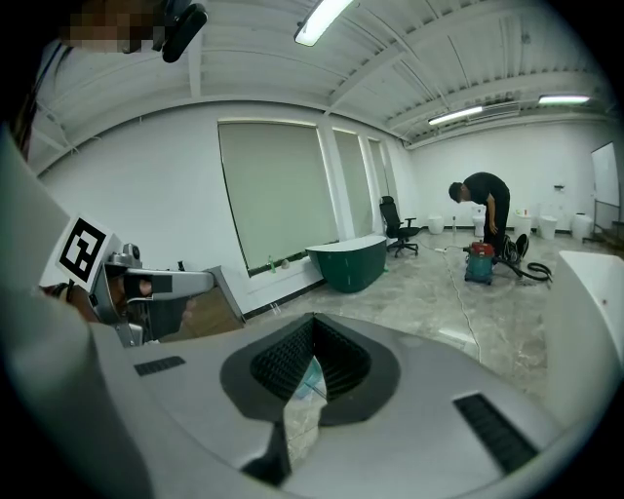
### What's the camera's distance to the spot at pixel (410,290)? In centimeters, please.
The depth is 154.8 centimeters.

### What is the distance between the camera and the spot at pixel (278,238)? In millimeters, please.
Its depth is about 2046 millimeters.

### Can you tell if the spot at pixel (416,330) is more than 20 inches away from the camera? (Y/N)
Y

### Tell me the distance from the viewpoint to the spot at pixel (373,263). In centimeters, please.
I'd say 186.4 centimeters.

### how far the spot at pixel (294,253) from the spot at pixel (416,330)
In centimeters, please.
It comes to 176.3 centimeters.

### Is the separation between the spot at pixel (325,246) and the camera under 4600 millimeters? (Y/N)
Y

